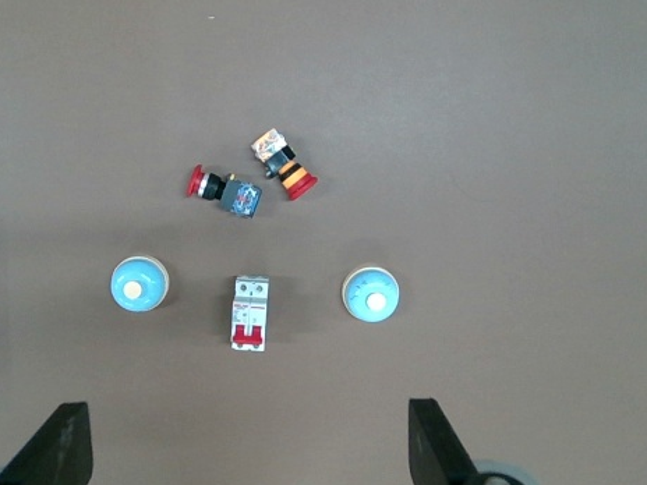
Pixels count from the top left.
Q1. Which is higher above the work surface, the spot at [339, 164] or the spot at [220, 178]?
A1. the spot at [220, 178]

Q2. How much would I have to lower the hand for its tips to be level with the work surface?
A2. 0.457 meters

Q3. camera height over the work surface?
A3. 0.614 meters

